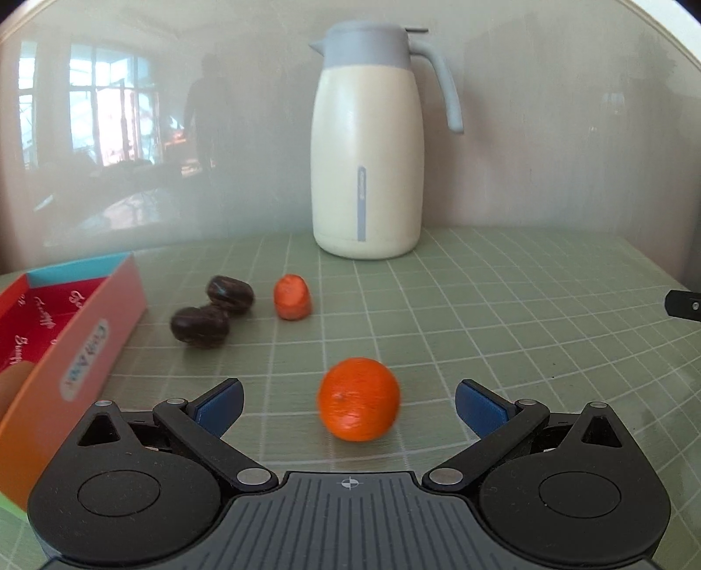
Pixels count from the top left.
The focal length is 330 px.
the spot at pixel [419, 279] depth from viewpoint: 31.2 cm
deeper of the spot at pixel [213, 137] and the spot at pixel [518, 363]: the spot at pixel [213, 137]
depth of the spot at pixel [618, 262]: 35.7 cm
